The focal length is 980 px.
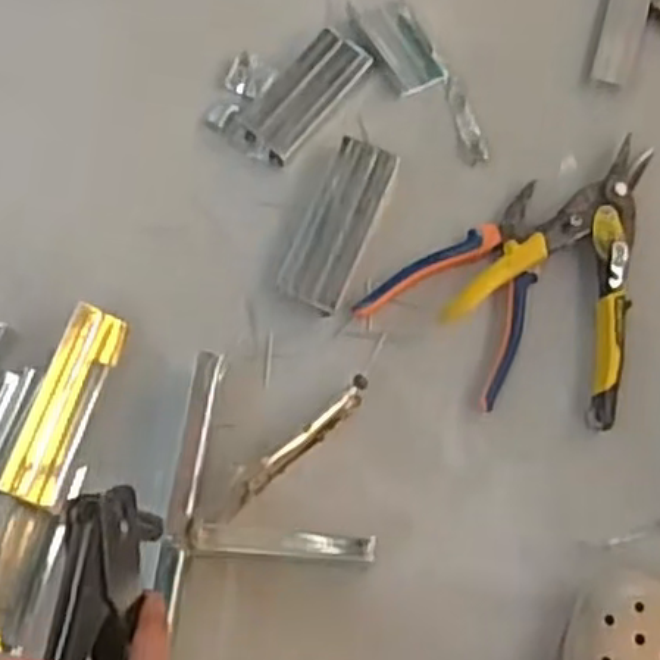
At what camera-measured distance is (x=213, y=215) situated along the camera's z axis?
2.535ft

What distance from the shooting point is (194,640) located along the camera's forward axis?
0.671 meters

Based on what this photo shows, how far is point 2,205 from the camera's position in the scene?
2.575 feet

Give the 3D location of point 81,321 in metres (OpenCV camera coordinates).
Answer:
(-0.177, -0.007, 0.708)

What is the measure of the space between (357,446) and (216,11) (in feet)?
1.279

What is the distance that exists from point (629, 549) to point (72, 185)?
1.661ft

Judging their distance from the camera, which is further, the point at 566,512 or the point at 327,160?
the point at 327,160

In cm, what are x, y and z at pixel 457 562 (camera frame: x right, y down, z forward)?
(9.0, 16.2, 68.5)

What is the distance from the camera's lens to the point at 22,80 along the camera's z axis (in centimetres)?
81.7

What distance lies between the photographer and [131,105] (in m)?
0.808

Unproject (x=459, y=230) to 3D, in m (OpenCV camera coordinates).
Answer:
(0.101, -0.078, 0.756)

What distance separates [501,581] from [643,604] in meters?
0.097

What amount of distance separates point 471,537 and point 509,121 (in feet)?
1.109

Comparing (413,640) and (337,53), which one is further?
(337,53)

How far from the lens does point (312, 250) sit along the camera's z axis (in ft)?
2.488

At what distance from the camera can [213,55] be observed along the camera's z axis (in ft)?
2.672

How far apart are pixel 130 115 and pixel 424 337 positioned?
30.7 centimetres

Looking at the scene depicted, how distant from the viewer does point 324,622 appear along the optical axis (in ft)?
2.235

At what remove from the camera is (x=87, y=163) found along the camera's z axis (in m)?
0.794

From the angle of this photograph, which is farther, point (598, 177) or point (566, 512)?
point (598, 177)

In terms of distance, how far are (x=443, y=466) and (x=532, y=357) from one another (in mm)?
108
